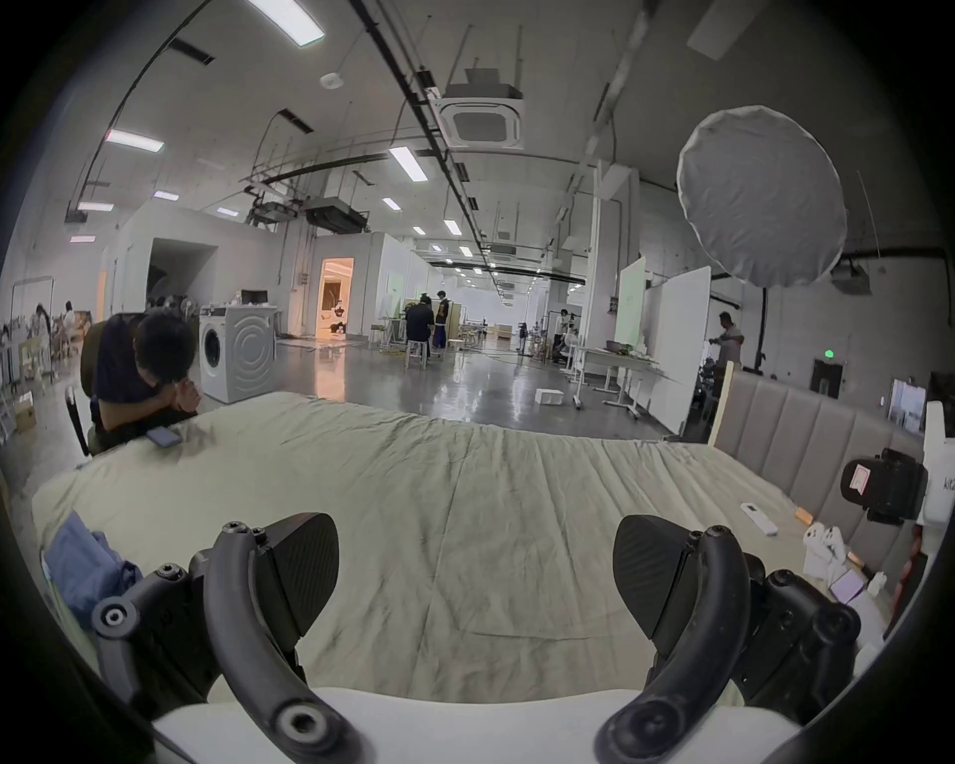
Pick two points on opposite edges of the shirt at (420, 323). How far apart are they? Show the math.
True size ~ 60.2 cm
Edges: (420, 303), (420, 341)
Apparent size = 341 - 303 = 38 px
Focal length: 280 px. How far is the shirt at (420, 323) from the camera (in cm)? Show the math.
Depth = focal length * true size / apparent size = 280 * 60.2 / 38 = 443.6 cm
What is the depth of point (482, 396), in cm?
344.2
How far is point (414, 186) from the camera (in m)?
5.915
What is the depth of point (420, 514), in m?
0.487
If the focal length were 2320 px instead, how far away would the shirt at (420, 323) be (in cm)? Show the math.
Depth = focal length * true size / apparent size = 2320 * 60.2 / 38 = 3675.4 cm
